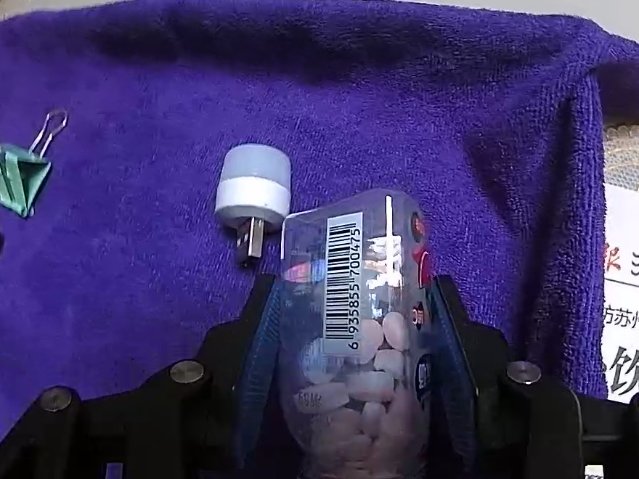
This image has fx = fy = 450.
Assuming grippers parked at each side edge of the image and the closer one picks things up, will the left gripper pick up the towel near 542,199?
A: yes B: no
B
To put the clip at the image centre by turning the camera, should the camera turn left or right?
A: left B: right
A
